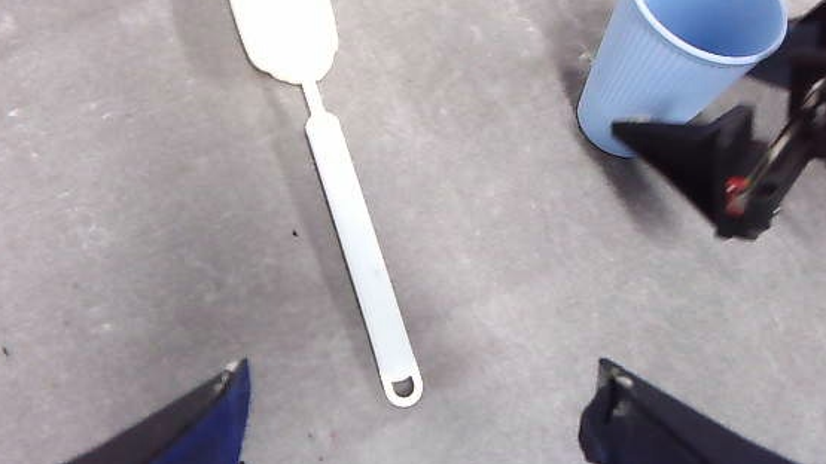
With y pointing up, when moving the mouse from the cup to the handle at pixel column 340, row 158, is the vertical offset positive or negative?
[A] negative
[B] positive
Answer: [A]
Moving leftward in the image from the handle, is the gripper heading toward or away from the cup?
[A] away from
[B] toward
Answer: [A]
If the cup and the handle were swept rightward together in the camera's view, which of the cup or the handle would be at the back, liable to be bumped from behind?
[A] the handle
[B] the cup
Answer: [A]
